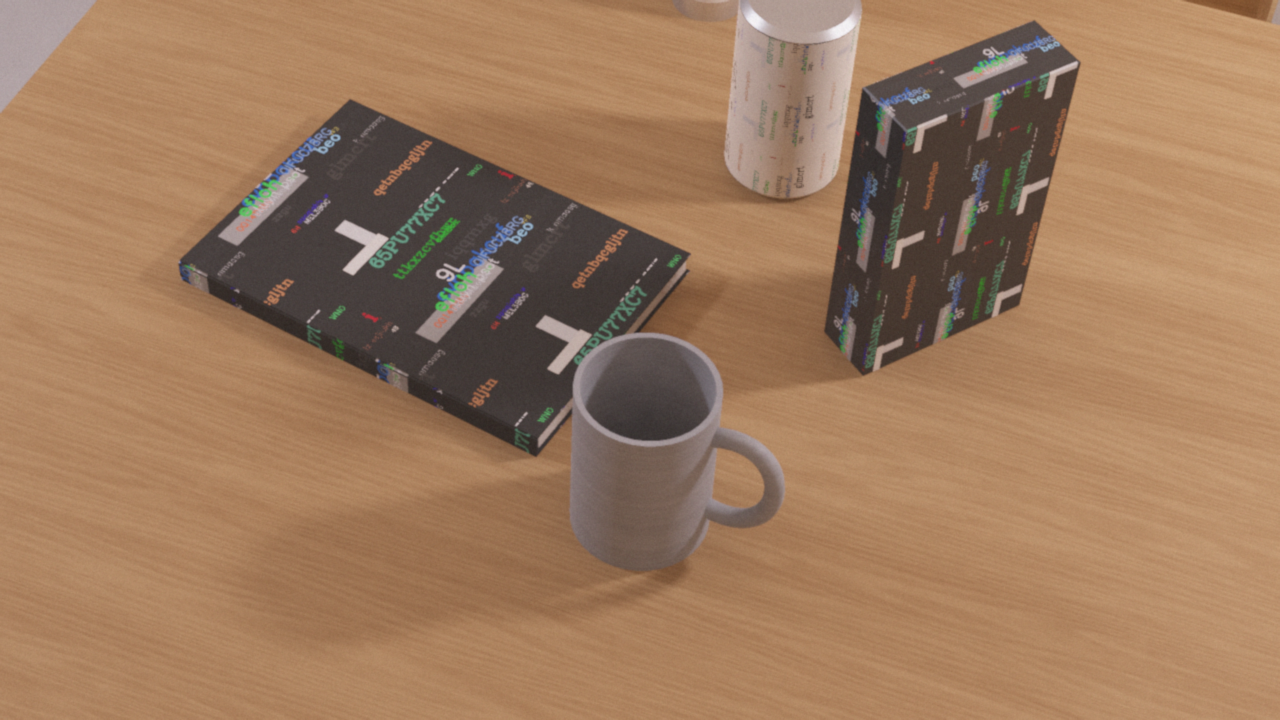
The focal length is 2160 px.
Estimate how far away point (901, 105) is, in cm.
102.4
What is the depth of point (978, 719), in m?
1.005
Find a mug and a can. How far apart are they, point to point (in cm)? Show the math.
Mug: at (654, 481), depth ~ 100.1 cm
Can: at (790, 93), depth ~ 116.6 cm
Gap in the image plane ~ 21.4 cm
Depth gap = 116.6 - 100.1 = 16.5 cm
Distance = sqrt(gap in the image plane**2 + depth gap**2) = sqrt(21.4**2 + 16.5**2) = 27.0 cm
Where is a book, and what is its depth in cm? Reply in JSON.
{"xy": [436, 271], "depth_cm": 116.2}
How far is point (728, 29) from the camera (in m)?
1.328
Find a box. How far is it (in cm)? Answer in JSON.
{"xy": [947, 193], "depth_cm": 106.7}
